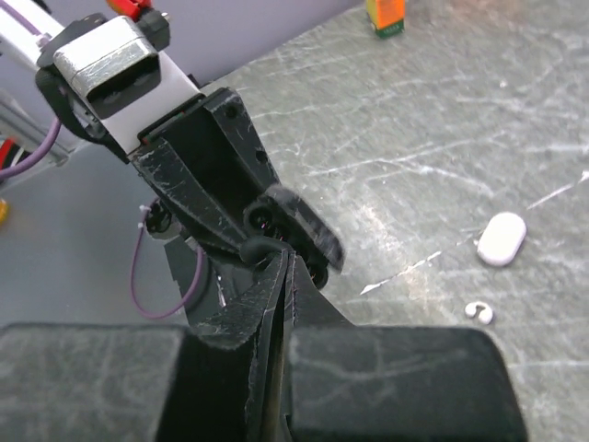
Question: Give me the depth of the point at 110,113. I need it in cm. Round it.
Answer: 20 centimetres

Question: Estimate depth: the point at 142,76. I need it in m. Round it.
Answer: 0.19 metres

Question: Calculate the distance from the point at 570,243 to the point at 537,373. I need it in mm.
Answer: 152 millimetres

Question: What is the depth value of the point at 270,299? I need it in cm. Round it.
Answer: 10 centimetres

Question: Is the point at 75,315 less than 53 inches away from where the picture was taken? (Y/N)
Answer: Y

